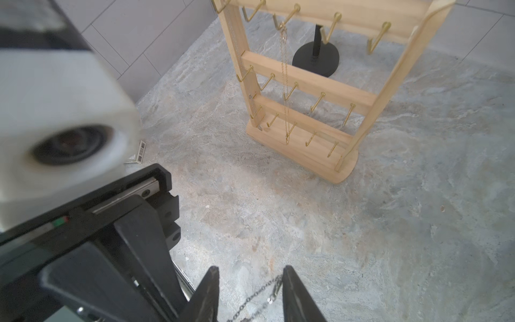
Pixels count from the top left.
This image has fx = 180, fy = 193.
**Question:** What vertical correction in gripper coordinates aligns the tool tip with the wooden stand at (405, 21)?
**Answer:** 12.1 centimetres up

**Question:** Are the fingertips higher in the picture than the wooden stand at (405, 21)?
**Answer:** no

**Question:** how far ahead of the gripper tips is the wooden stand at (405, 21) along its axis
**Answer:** 10.7 centimetres

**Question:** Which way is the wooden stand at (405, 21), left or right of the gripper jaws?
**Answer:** right

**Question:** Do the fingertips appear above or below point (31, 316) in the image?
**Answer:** above

